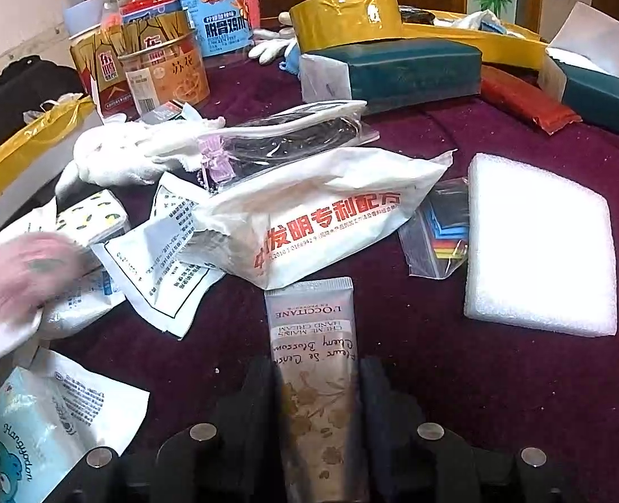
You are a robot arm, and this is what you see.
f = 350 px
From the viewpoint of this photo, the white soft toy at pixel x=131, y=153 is one hundred eighty-nine millimetres away.
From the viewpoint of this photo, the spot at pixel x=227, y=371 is one hundred twenty-six millimetres away.
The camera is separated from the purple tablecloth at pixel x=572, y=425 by ninety-two millimetres.
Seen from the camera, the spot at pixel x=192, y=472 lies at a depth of fifty-eight millimetres.
